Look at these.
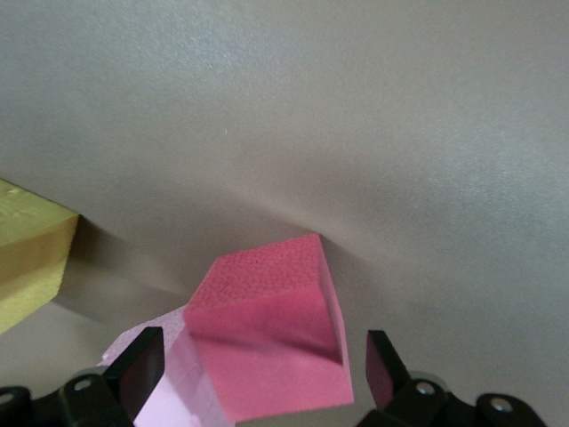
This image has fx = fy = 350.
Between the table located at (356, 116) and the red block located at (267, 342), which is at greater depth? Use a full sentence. Of the table located at (356, 116) and the red block located at (267, 342), the one farther from the camera is the table.
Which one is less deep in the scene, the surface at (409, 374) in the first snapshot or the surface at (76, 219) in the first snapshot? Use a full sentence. Of the surface at (76, 219) in the first snapshot and the surface at (409, 374) in the first snapshot, the one nearer the lens is the surface at (409, 374) in the first snapshot.
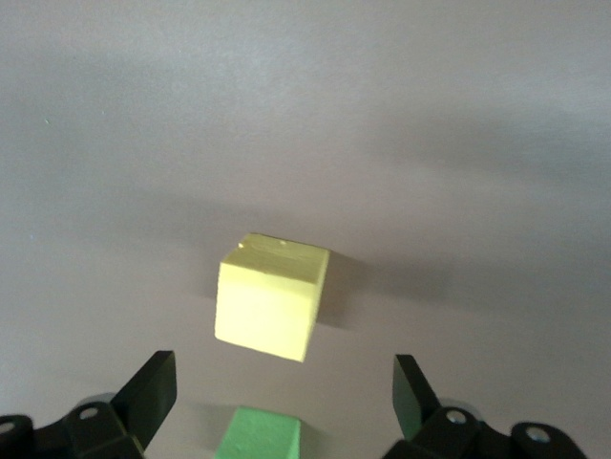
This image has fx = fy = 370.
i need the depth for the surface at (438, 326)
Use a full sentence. The surface at (438, 326) sits 11.2in from the camera.
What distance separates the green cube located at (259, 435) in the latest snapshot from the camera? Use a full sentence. The camera's distance to the green cube located at (259, 435) in the latest snapshot comes out to 12.7in.
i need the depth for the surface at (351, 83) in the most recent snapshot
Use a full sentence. The surface at (351, 83) in the most recent snapshot sits 9.5in from the camera.
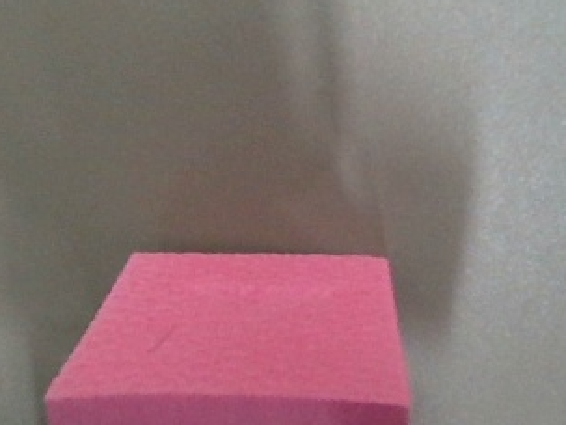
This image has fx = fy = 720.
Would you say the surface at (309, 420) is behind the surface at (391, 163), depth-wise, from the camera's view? No.
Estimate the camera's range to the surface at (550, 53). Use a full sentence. Relative to the camera, the surface at (550, 53) sits at a depth of 5.9in.
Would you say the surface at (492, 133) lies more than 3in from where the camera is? Yes.
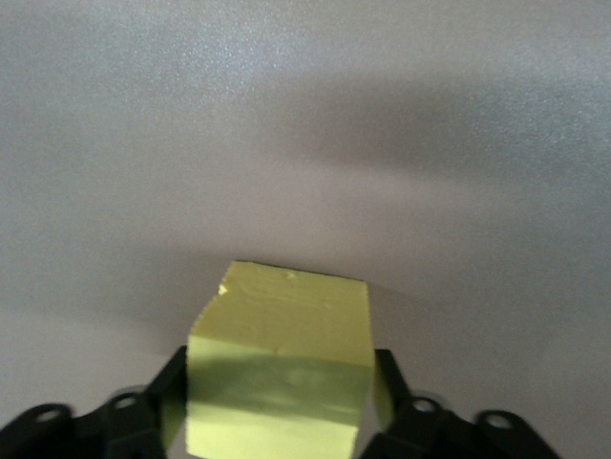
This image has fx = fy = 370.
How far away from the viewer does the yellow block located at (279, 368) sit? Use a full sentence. The distance between the lens and the yellow block located at (279, 368) is 4.8in.
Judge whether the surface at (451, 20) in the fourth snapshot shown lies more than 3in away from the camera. Yes.
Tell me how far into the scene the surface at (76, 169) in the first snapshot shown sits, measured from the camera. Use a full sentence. The range from the camera to the surface at (76, 169) in the first snapshot shown is 7.5in.
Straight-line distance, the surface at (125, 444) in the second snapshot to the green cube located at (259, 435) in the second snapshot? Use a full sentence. The surface at (125, 444) in the second snapshot and the green cube located at (259, 435) in the second snapshot are 10.6in apart.
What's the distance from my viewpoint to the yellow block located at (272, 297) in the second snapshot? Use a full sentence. In camera coordinates, the yellow block located at (272, 297) in the second snapshot has a depth of 9.3in.
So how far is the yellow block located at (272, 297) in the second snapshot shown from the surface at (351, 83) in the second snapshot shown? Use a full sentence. Going straight from the yellow block located at (272, 297) in the second snapshot shown to the surface at (351, 83) in the second snapshot shown covers 5.8in.
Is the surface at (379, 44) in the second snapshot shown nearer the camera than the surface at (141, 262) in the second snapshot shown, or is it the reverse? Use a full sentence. From the camera's viewpoint, the closer of the surface at (379, 44) in the second snapshot shown and the surface at (141, 262) in the second snapshot shown is the surface at (379, 44) in the second snapshot shown.
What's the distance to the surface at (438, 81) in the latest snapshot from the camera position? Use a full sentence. The surface at (438, 81) in the latest snapshot appears at a camera distance of 5.5in.
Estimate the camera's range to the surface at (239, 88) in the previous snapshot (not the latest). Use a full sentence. By my estimate, the surface at (239, 88) in the previous snapshot (not the latest) is 6.3in from the camera.
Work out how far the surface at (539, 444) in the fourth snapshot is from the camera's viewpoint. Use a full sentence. The surface at (539, 444) in the fourth snapshot has a depth from the camera of 3.6in.
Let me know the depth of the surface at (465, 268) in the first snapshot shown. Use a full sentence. The camera is separated from the surface at (465, 268) in the first snapshot shown by 7.5in.
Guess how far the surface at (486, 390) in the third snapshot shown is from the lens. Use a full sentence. The surface at (486, 390) in the third snapshot shown sits 6.8in from the camera.
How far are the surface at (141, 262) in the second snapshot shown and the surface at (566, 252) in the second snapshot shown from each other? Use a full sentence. The direct distance between the surface at (141, 262) in the second snapshot shown and the surface at (566, 252) in the second snapshot shown works out to 12.9in.
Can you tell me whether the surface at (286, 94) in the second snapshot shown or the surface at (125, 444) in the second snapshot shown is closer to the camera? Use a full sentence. Of the surface at (286, 94) in the second snapshot shown and the surface at (125, 444) in the second snapshot shown, the camera is closer to the surface at (125, 444) in the second snapshot shown.
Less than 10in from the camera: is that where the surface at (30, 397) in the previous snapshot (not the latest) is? Yes.
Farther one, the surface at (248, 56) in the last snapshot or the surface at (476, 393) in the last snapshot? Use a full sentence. Out of the surface at (248, 56) in the last snapshot and the surface at (476, 393) in the last snapshot, the one further from the camera is the surface at (476, 393) in the last snapshot.
